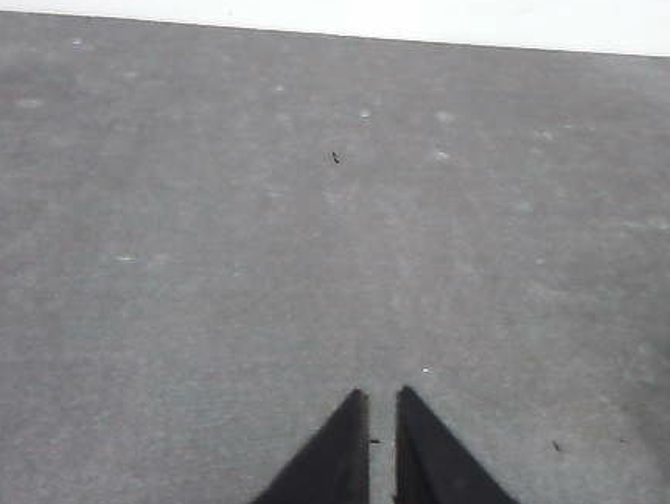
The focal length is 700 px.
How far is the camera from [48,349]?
0.995 feet

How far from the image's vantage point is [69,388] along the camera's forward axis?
0.285 metres

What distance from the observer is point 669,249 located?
15.95 inches

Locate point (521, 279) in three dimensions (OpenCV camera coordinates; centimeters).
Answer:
(9.9, 1.5, 36.9)

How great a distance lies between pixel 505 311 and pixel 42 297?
217 millimetres

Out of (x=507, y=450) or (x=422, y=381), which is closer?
(x=507, y=450)

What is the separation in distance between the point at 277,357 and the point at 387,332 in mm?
53

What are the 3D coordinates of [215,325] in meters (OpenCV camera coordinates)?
(-0.053, 0.033, 0.322)

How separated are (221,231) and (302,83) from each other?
0.235 meters

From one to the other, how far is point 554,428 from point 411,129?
11.55 inches

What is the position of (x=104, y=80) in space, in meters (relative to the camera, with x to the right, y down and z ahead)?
(-0.175, -0.132, 0.554)

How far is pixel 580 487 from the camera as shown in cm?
25.8

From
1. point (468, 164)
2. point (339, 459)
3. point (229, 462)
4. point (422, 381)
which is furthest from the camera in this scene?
point (468, 164)

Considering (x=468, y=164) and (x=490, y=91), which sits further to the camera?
(x=490, y=91)

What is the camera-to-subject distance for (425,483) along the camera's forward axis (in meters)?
0.088

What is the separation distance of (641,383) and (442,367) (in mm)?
90

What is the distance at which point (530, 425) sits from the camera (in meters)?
0.282

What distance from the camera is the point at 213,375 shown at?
29.6 cm

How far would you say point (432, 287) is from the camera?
358mm

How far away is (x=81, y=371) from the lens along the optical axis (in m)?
0.294

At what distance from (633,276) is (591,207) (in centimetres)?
7.6

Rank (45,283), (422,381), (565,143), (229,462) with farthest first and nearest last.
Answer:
(565,143) > (45,283) > (422,381) > (229,462)

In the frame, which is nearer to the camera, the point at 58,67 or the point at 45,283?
the point at 45,283
